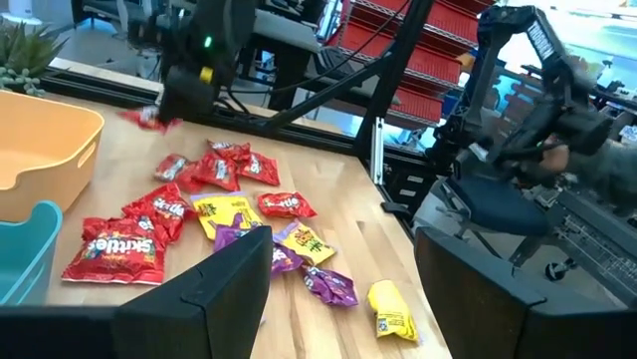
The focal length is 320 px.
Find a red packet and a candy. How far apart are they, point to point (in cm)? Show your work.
Red packet: pixel (260, 170), depth ≈ 54.3 cm
Candy: pixel (280, 204), depth ≈ 47.7 cm
Gap in the image plane ≈ 6.8 cm
Depth gap = 54.3 - 47.7 = 6.6 cm
Straight-line distance = √(gap in the image plane² + depth gap²) = √(6.8² + 6.6²) = 9.5 cm
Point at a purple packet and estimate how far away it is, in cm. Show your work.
Position in the image: (330, 285)
Edges: (305, 281), (354, 294)
Apparent size = √((354 - 305)² + (294 - 281)²) = 51 px
Actual size ≈ 6.1 cm
Distance from the camera = focal length · actual size / apparent size = 320 · 6.1 / 51 = 38.3 cm
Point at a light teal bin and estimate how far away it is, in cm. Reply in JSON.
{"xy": [27, 237], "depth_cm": 26.4}
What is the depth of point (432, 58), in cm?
305.3
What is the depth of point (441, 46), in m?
3.099
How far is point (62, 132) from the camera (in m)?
0.394
